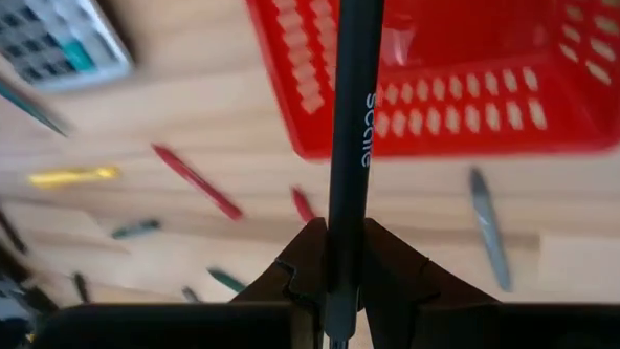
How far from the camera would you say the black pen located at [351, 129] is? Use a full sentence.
The z-distance from the camera to the black pen located at [351, 129] is 0.080 m.
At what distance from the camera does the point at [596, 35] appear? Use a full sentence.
Along the camera's viewing axis, the point at [596, 35] is 0.106 m out.
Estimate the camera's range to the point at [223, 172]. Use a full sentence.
The camera is separated from the point at [223, 172] by 0.258 m.
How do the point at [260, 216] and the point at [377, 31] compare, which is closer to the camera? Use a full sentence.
Out of the point at [260, 216] and the point at [377, 31], closest to the camera is the point at [377, 31].
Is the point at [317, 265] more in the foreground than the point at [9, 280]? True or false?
true
